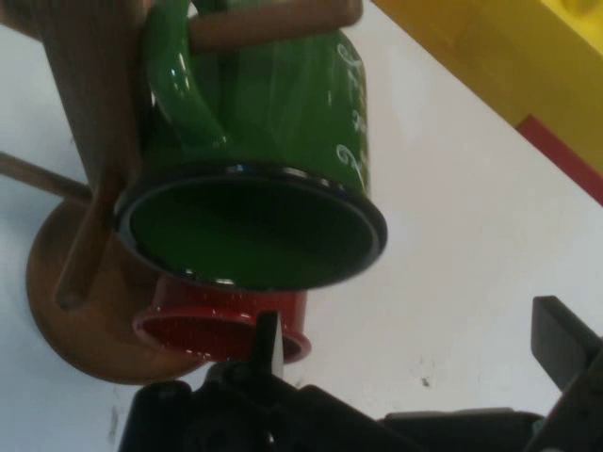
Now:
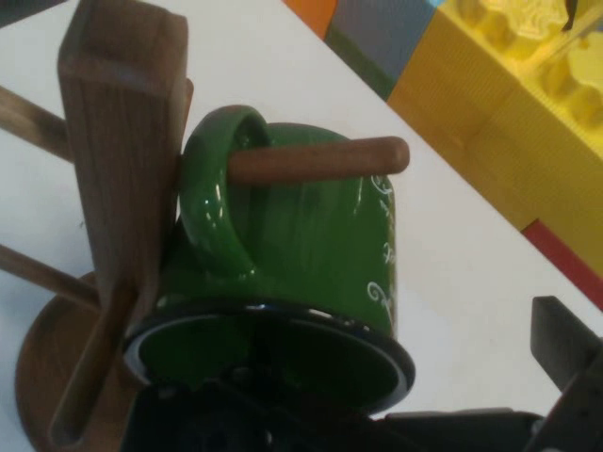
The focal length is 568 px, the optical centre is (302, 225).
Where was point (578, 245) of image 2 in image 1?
[570, 136]
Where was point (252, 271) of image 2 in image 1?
[224, 138]
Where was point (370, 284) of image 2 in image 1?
[339, 147]
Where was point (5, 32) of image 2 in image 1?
out of view
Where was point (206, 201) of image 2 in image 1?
[173, 72]
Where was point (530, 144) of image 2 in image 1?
[520, 35]
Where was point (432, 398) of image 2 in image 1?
[423, 282]
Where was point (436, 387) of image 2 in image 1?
[426, 271]
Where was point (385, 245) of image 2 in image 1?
[354, 112]
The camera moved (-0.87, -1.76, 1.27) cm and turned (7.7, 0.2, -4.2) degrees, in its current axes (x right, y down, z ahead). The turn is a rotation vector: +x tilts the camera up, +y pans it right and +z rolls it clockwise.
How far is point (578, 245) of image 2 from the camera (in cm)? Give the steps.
Match in image 1: (570, 136)
Lens distortion: small
Corrected for the turn = (570, 136) rotated by (-7.7, -0.2, 4.2) degrees = (568, 233)
Shift in y = 233 - 245 = -12 px
Pixels from centre = 233 - 225 = 8 px
Depth = (focal length * move down - pixels from centre * move ahead) / shift = (568 * (-1.76) - 8 * 1.27) / (-12) = (-999.68 - 10.16) / (-12) = -1009.84 / (-12) = 84.2 cm
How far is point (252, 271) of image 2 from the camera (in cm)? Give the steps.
Match in image 1: (224, 138)
Lens distortion: small
Corrected for the turn = (224, 138) rotated by (-7.7, -0.2, 4.2) degrees = (227, 209)
Shift in y = 209 - 271 = -62 px
Pixels from centre = 209 - 225 = -16 px
Depth = (focal length * move down - pixels from centre * move ahead) / shift = (568 * (-1.76) - (-16) * 1.27) / (-62) = (-999.68 - (-20.32)) / (-62) = -979.36 / (-62) = 15.8 cm
